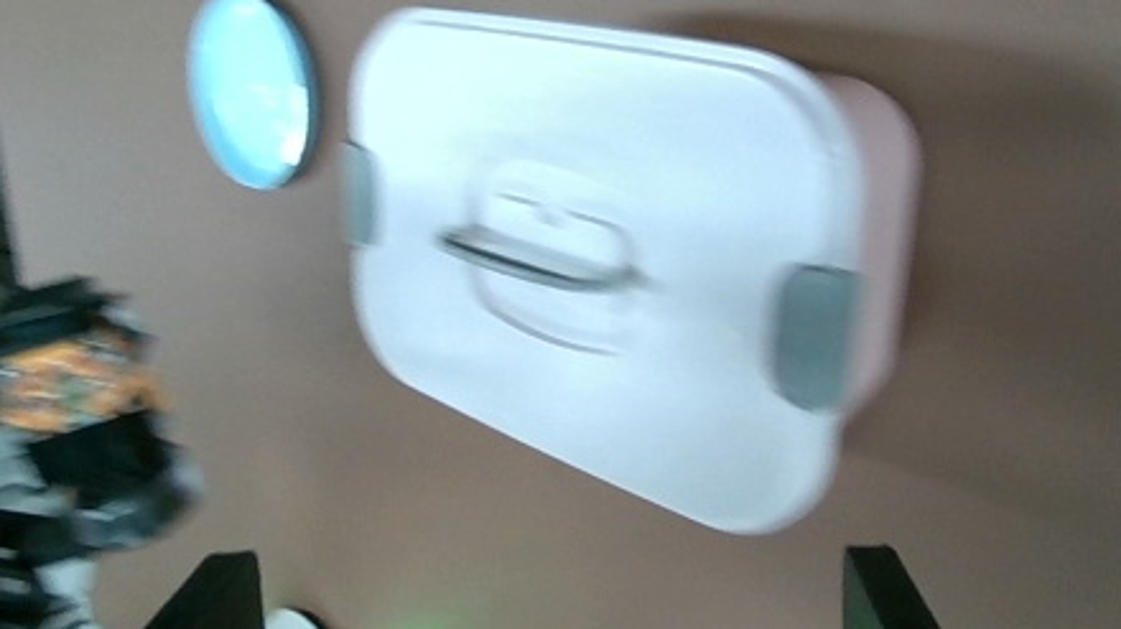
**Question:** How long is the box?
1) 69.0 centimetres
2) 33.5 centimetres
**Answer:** 2

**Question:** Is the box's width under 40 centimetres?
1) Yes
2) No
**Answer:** 1

